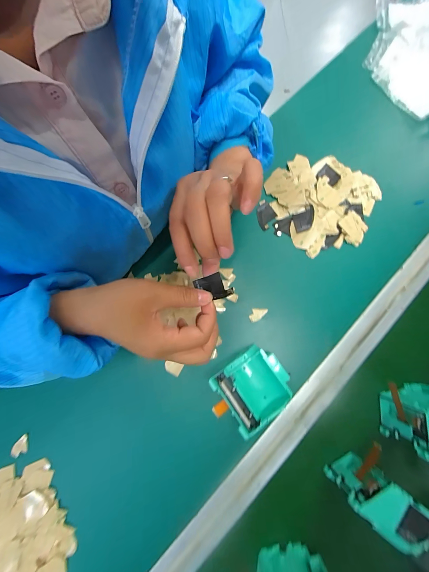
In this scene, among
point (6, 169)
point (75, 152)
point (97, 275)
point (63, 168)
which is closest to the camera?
point (6, 169)

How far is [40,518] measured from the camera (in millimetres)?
269

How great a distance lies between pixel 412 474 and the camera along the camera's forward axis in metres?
0.291

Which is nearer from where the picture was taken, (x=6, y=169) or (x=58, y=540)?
(x=6, y=169)

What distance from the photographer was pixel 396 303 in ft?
1.076

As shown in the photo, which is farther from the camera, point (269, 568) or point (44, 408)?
point (44, 408)

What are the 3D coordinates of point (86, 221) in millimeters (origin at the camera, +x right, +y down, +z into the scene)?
(-112, -57, 210)

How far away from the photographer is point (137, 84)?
157mm

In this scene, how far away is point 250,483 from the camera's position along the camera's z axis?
0.285 m

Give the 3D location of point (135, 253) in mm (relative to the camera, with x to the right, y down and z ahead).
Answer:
(-95, -39, 290)

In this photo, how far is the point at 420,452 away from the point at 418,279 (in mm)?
212

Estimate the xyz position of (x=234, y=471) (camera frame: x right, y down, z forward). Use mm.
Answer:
(23, 221, 286)

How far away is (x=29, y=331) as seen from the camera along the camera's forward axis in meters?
0.184

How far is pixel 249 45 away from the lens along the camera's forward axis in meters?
0.281

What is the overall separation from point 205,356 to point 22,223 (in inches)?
7.24

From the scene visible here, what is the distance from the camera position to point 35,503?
27.4 centimetres

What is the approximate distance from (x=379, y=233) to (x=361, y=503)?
0.355 metres

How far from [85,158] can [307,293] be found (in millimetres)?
387

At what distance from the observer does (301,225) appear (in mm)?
344

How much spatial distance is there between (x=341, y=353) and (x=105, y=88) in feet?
1.211

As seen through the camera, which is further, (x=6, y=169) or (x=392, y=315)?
(x=392, y=315)

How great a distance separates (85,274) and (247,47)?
31.7cm

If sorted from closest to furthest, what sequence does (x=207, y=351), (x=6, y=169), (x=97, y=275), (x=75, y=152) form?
(x=6, y=169)
(x=75, y=152)
(x=207, y=351)
(x=97, y=275)
